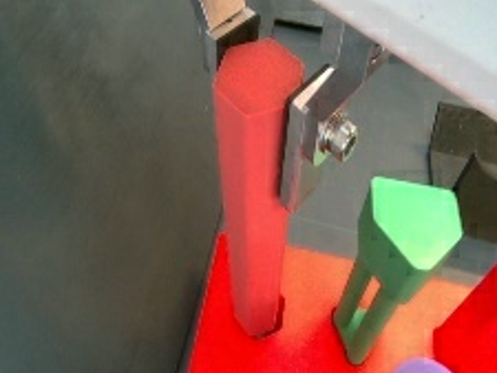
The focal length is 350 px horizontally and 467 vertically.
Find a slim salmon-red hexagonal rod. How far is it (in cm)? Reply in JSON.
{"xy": [255, 82], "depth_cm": 11.9}
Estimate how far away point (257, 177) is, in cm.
13.1
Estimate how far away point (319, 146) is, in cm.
11.0
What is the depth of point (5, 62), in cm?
21.5
